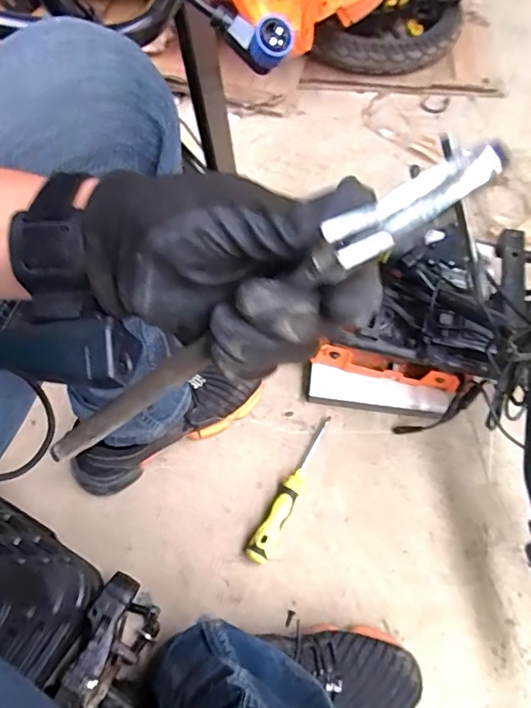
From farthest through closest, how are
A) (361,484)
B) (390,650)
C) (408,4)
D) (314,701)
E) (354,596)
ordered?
(408,4), (361,484), (354,596), (390,650), (314,701)

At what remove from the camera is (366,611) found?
0.573 meters

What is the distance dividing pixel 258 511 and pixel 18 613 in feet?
0.927

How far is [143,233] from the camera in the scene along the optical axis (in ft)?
0.710

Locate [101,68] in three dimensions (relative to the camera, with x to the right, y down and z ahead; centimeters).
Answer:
(-9.3, -16.2, 28.4)

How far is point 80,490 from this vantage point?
0.634 m

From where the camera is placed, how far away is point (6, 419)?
374mm

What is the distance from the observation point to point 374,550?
0.605 m

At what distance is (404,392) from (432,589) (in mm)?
239

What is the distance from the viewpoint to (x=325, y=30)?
980 mm

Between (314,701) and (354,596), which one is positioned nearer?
(314,701)

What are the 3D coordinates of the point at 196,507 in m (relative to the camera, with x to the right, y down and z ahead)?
(-0.086, 0.192, 0.626)

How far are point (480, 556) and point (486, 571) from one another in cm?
1.8

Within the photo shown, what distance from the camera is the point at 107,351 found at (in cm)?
23.5

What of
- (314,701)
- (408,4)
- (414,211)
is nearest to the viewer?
(414,211)

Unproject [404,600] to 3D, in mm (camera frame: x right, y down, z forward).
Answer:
(161, 284, 577)

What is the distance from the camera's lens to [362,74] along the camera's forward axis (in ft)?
3.269

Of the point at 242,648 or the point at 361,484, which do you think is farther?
the point at 361,484

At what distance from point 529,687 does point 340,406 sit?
0.370m

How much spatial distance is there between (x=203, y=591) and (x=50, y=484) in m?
0.234

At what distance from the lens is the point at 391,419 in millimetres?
676

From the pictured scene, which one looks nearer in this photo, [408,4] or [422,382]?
[422,382]

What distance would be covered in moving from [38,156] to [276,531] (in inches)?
18.27
